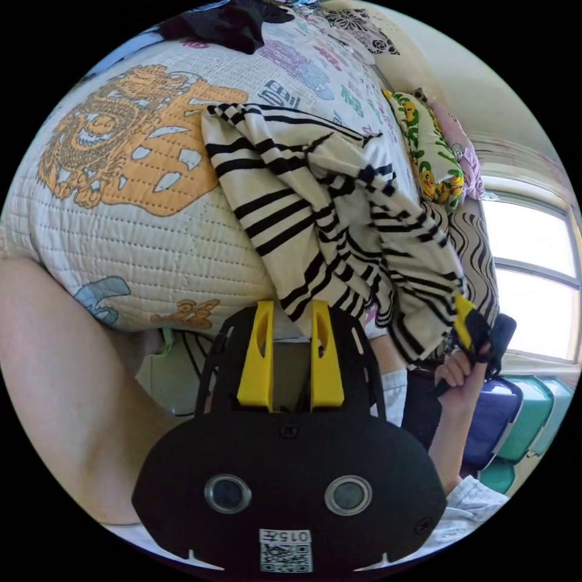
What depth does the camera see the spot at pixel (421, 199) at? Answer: ~0.933m
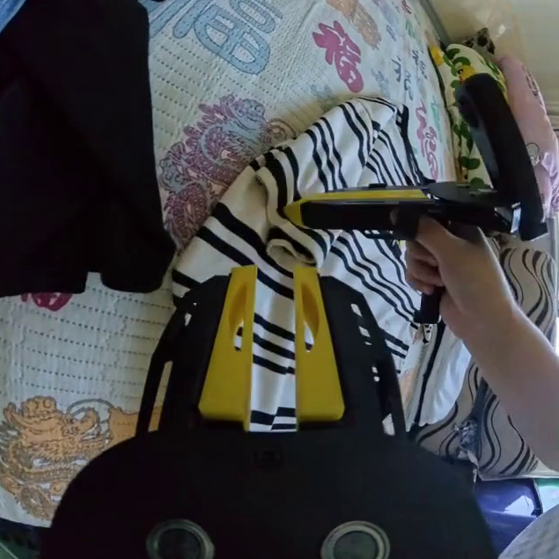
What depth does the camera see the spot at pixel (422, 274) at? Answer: ~0.179m
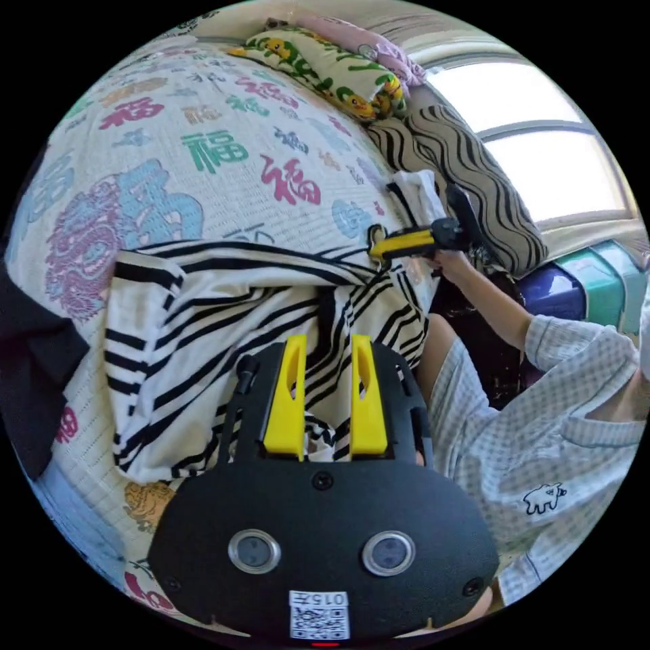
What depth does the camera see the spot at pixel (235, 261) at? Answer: ~0.189m
